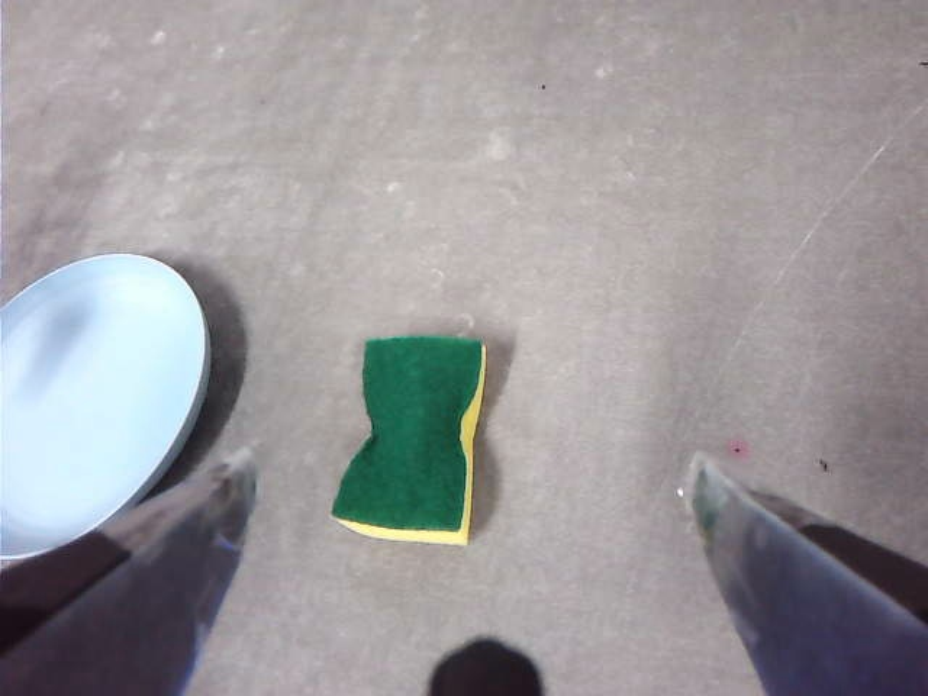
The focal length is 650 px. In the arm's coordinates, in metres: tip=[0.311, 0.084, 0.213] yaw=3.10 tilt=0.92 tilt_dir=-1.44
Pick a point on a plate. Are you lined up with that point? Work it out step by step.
Plate: at (105, 354)
Where the gripper would land if lowered straight down: (568, 617)
Offset right in the picture ≈ -0.289 m
Offset up in the picture ≈ 0.167 m
Picture right, in the arm's axes = (cos(yaw), sin(yaw)) = (cos(3.10), sin(3.10)) = (-0.999, 0.042)
Picture up, in the arm's axes = (-sin(yaw), cos(yaw)) = (-0.042, -0.999)
Move = offset right × picture right + offset up × picture up = -0.289 × (-0.999, 0.042) + 0.167 × (-0.042, -0.999) = (0.282, -0.179) m
Target = tip + move = (0.311, 0.084) + (0.282, -0.179) = (0.593, -0.095) m
Distance to move = √(0.282² + (-0.179)²) = 0.334 m
Lined up (within 0.02 m)? 0.334 ≥ 0.02, so no
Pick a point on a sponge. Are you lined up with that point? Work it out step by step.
Sponge: at (408, 485)
Where the gripper would land if lowered straight down: (568, 617)
Offset right in the picture ≈ -0.068 m
Offset up in the picture ≈ 0.055 m
Picture right, in the arm's axes = (cos(yaw), sin(yaw)) = (cos(3.10), sin(3.10)) = (-0.999, 0.042)
Picture up, in the arm's axes = (-sin(yaw), cos(yaw)) = (-0.042, -0.999)
Move = offset right × picture right + offset up × picture up = -0.068 × (-0.999, 0.042) + 0.055 × (-0.042, -0.999) = (0.066, -0.058) m
Target = tip + move = (0.311, 0.084) + (0.066, -0.058) = (0.377, 0.026) m
Distance to move = √(0.066² + (-0.058)²) = 0.088 m
Lined up (within 0.02 m)? 0.088 ≥ 0.02, so no
